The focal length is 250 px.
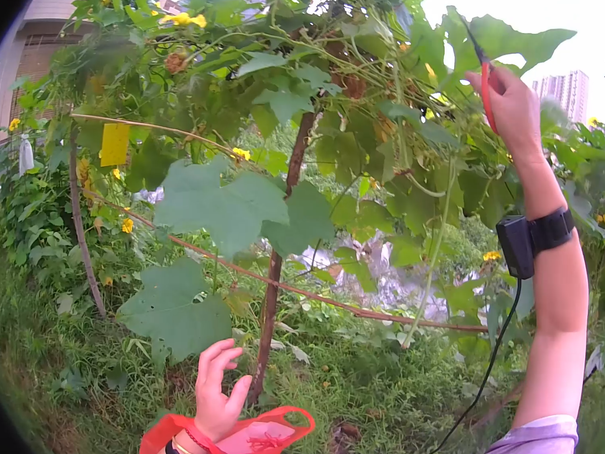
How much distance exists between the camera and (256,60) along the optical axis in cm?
29.9

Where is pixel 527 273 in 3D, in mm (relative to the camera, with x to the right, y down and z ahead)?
(234, 52, 177)

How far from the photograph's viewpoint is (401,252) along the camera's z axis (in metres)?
0.749

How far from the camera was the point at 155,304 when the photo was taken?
0.316 meters

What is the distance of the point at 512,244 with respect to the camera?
183 mm

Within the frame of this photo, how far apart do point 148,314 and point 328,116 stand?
66.6 cm

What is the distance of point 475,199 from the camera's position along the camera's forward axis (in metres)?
0.537

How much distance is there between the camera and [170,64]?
0.838 ft

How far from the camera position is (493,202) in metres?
0.524

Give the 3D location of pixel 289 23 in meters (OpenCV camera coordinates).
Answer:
(-0.046, -0.450, 0.414)

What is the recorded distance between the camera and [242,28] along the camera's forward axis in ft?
1.420

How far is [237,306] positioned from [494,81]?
1.020 m

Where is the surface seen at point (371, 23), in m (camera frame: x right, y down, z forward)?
(0.121, -0.402, 0.349)

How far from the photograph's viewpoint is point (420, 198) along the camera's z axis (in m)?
0.656
